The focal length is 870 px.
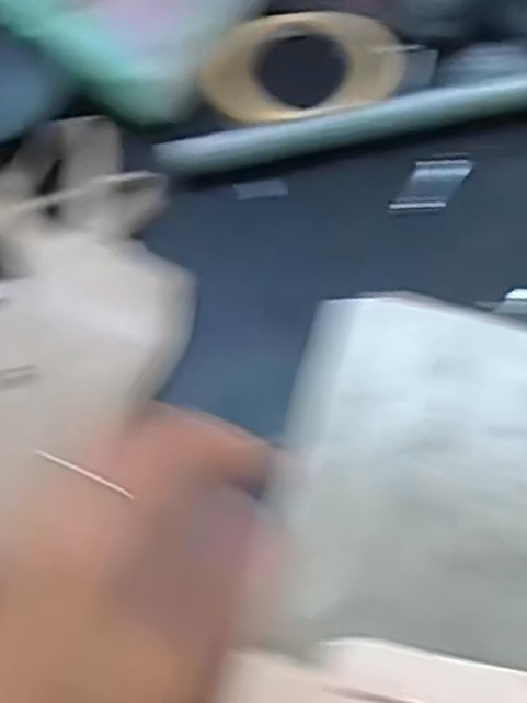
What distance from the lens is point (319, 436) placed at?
0.357m

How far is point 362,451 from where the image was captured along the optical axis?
35.4cm

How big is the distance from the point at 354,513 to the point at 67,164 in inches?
9.51

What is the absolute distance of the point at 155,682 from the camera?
0.762 ft

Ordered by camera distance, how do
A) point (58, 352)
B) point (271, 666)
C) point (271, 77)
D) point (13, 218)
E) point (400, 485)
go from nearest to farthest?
point (271, 666) < point (400, 485) < point (58, 352) < point (13, 218) < point (271, 77)

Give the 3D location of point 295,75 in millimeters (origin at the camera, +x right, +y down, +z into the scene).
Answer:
(18, -161, 497)

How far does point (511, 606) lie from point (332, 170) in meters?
0.237

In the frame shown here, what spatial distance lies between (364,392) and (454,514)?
60 mm

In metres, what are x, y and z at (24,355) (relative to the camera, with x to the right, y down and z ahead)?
(-0.107, 0.001, 0.388)

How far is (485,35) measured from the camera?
512mm

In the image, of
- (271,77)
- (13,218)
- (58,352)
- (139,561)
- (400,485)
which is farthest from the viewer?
(271,77)

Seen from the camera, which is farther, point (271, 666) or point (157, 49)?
point (157, 49)

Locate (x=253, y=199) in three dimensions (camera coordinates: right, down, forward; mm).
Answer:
(-5, -80, 452)

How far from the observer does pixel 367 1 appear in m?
0.545

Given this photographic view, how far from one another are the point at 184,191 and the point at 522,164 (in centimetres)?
17.5

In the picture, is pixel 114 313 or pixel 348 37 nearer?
pixel 114 313

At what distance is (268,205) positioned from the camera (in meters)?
0.451

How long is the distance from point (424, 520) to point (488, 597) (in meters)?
0.034

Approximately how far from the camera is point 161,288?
41.2 centimetres

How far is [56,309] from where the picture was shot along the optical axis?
1.316 feet

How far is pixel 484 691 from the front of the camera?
304 millimetres

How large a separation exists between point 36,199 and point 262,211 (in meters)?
0.117
